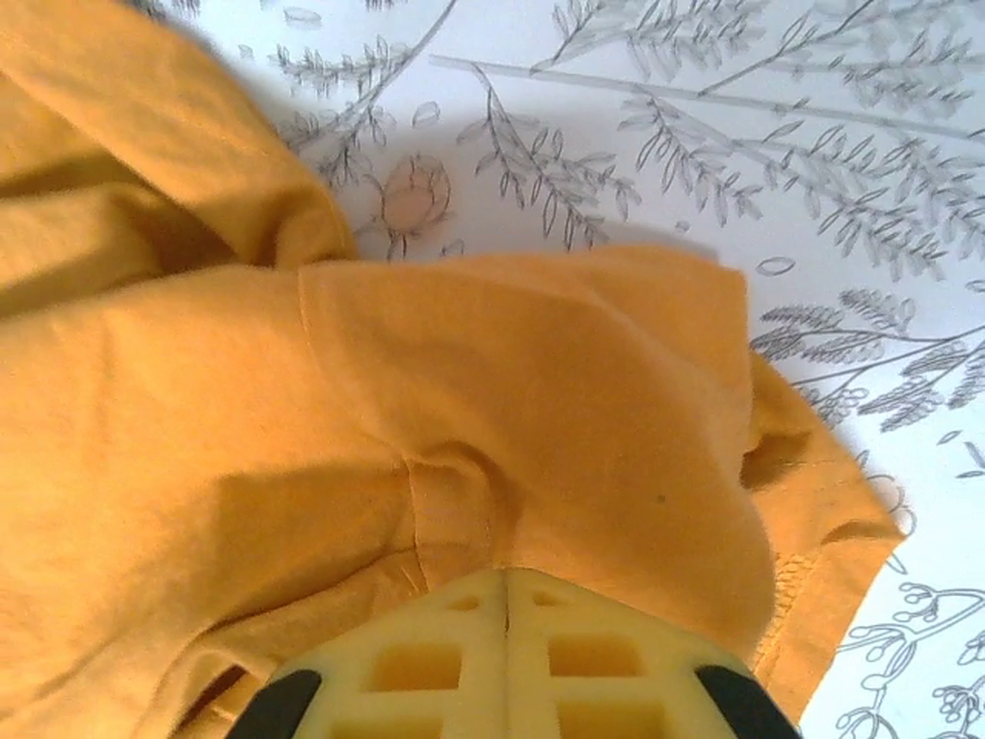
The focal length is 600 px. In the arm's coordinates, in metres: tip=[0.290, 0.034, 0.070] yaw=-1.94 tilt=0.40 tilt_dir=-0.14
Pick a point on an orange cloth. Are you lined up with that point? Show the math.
Orange cloth: pixel (268, 434)
Spot straight below the gripper: (516, 536)
Error right in the picture ~ -0.049 m
Error up in the picture ~ 0.022 m
Picture right, in the arm's axes = (cos(yaw), sin(yaw)) = (cos(-1.94), sin(-1.94)) = (-0.361, -0.933)
Picture up, in the arm's axes = (-sin(yaw), cos(yaw)) = (0.933, -0.361)
Move = error right * picture right + error up * picture up = -0.049 * (-0.361, -0.933) + 0.022 * (0.933, -0.361) = (0.038, 0.038) m
Goal = tip + move = (0.290, 0.034) + (0.038, 0.038) = (0.328, 0.072) m
Length of the move = sqrt(0.038**2 + 0.038**2) = 0.054 m
Lined up (within 0.02 m)? 0.054 >= 0.02, so no
